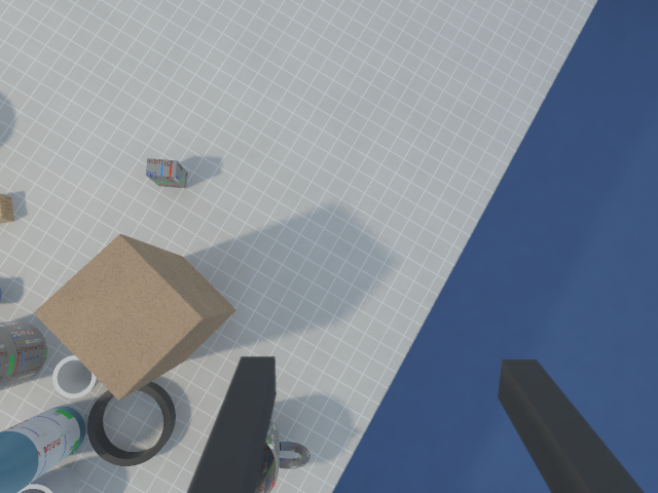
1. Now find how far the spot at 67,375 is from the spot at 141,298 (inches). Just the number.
9.5
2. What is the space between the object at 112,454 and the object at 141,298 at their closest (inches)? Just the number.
1.5
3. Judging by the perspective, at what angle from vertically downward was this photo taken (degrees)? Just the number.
8
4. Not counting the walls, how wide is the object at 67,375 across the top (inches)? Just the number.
1.4
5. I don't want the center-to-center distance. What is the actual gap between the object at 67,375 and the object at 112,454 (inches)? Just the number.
0.5
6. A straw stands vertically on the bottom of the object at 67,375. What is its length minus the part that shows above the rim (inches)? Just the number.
1.8
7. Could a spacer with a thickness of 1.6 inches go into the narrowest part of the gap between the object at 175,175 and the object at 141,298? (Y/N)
Y.
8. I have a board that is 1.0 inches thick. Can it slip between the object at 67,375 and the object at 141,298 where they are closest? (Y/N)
Y.
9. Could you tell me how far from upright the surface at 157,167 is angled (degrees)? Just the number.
90
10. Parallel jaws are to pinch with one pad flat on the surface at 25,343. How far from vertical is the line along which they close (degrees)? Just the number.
90
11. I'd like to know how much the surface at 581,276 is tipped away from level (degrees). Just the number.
0
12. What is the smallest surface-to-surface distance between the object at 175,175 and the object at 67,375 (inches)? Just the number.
8.3
